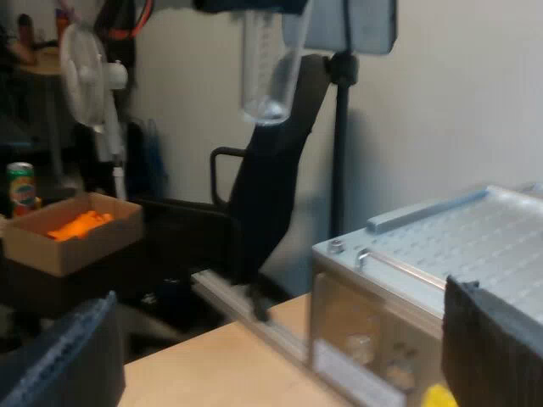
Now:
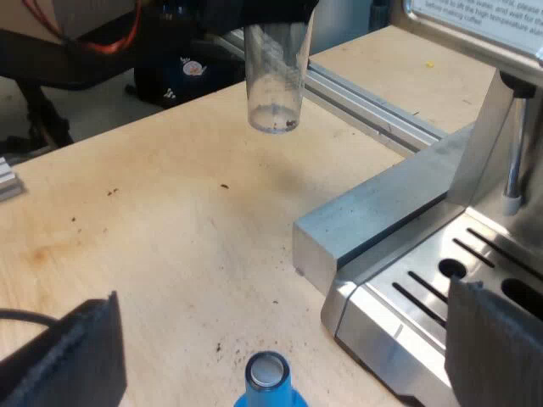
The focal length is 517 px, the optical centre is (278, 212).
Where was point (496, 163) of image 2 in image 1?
out of view
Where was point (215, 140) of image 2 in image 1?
[182, 387]
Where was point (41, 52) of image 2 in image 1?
[40, 284]
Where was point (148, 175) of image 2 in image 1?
out of view
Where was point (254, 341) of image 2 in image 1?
out of view
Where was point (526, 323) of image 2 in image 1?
on the gripper
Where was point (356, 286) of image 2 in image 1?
out of view
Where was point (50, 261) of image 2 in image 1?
out of view
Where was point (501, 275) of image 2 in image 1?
out of view
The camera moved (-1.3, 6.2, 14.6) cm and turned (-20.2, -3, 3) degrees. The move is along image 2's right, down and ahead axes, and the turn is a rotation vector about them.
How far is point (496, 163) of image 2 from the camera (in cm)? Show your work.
Match in image 1: out of view, so can't triangulate
Depth by eye ~ 35.3 cm
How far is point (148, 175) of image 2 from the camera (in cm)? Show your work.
Match in image 1: out of view, so can't triangulate
Depth by eye ~ 51.6 cm
